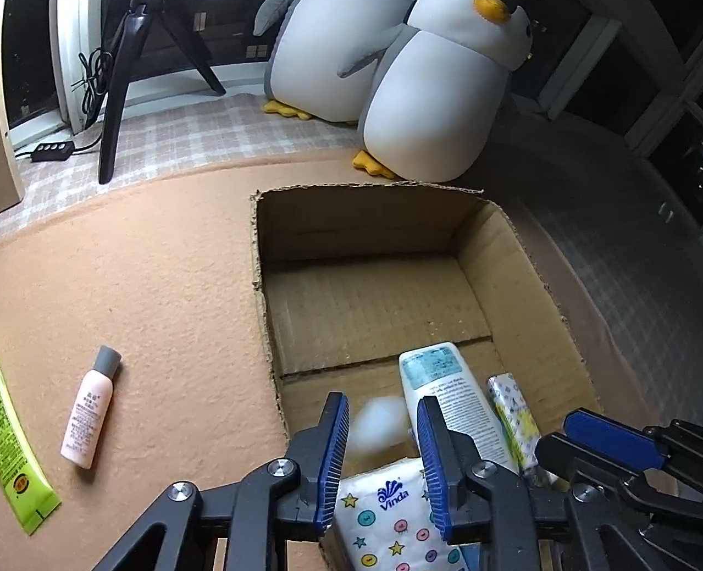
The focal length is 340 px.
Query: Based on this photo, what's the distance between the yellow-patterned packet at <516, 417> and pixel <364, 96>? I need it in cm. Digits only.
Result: 32.2
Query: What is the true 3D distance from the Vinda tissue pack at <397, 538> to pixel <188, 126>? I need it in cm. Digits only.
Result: 39.9
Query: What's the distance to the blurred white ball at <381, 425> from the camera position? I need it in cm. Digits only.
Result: 18.4
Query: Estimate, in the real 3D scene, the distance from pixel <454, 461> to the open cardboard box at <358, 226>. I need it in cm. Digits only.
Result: 17.1
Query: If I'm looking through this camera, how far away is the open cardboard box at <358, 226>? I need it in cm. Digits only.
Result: 22.4
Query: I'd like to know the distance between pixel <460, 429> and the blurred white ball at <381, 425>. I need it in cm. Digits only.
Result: 4.9
